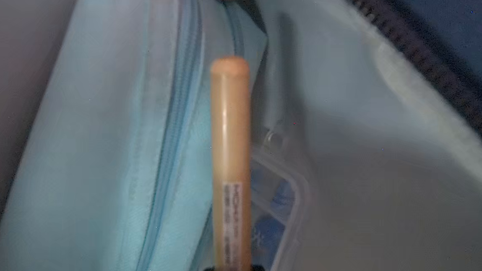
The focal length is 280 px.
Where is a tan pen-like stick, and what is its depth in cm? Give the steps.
Position in the image: (230, 132)
Endpoints: (211, 215), (251, 214)
Span in the image = √((251 - 211)² + (215 - 214)²) = 40 px
Physical span ≈ 1.1 cm
Distance from the camera = focal length · physical span / span in the image = 280 · 1.1 / 40 = 7.7 cm
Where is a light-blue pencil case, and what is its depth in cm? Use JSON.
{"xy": [109, 175], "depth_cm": 10.5}
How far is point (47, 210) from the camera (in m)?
0.103
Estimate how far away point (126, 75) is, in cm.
10.0
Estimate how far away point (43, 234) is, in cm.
10.5
